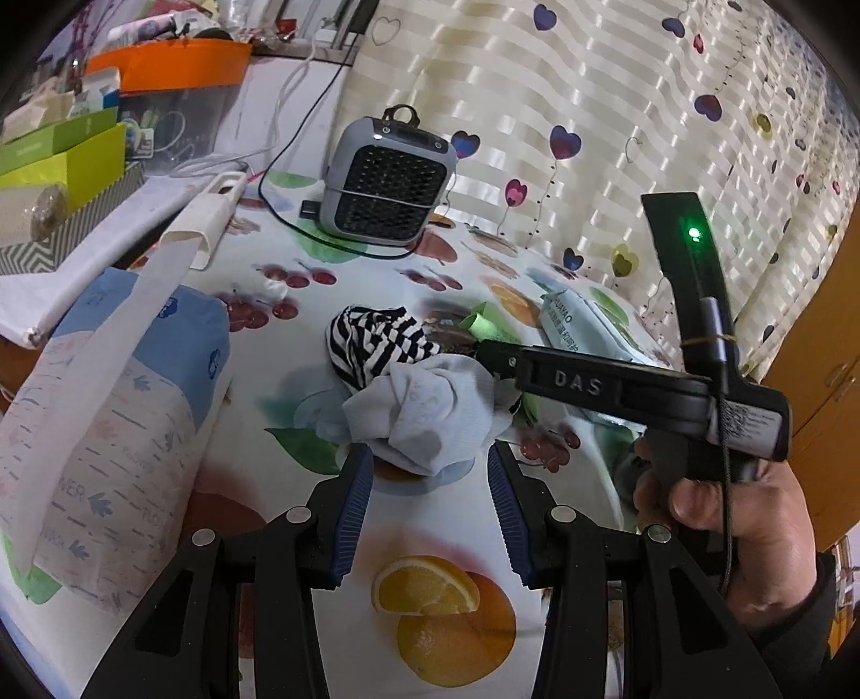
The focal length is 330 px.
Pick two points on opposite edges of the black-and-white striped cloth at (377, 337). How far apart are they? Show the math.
Physical size ~ 6.4 cm
Opposite edges: (330, 359), (415, 320)
Size in pixels = sqrt((415 - 330)**2 + (359 - 320)**2) = 94 px
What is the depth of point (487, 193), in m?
0.492
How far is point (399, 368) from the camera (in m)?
0.163
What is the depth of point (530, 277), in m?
0.462
